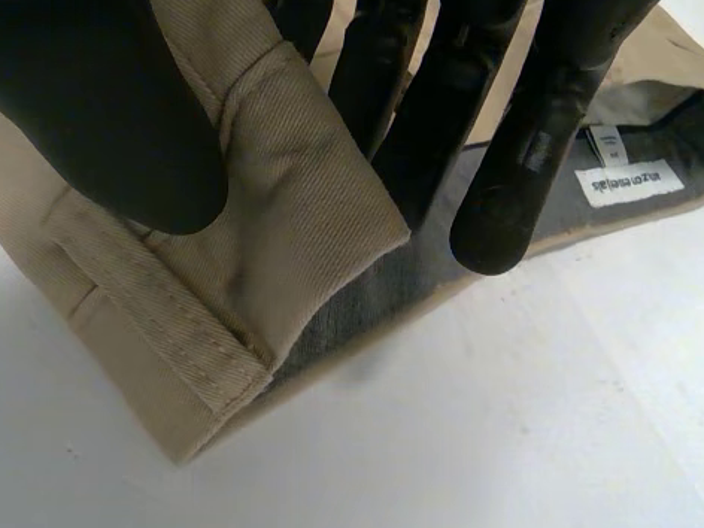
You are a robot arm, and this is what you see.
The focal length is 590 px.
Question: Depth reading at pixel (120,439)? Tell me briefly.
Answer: Roughly 12.2 cm from the viewpoint.

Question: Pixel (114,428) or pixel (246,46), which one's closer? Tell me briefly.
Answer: Going with pixel (246,46).

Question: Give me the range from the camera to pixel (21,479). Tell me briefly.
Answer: Estimated at 11.1 cm.

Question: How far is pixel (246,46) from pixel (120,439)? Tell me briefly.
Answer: roughly 8.4 cm

